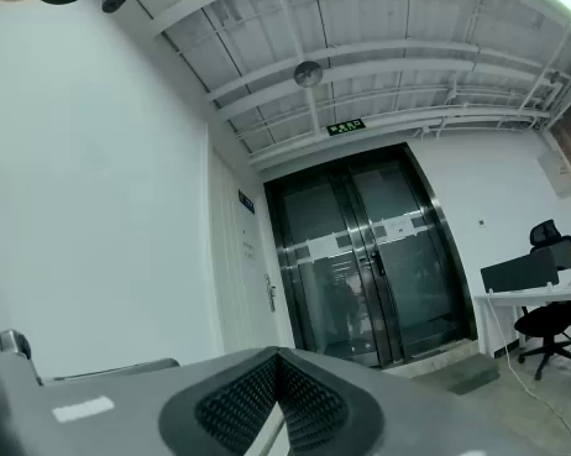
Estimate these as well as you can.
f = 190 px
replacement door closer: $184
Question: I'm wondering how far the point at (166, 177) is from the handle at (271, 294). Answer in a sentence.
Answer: It's about 1.23 m.

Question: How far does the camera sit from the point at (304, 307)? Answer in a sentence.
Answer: Its depth is about 1.88 m.

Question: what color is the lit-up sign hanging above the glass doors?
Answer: the sign above the doors is green.

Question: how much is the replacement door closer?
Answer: $184

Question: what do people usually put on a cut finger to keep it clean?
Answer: a bandage

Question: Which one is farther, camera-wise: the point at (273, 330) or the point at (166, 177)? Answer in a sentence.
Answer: That would be the point at (273, 330).

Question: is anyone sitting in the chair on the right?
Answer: no, it's empty

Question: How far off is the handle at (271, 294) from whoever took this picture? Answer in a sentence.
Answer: The depth is 1.56 m.

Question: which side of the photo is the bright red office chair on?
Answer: the office chair is on the right, but it's black, not red.

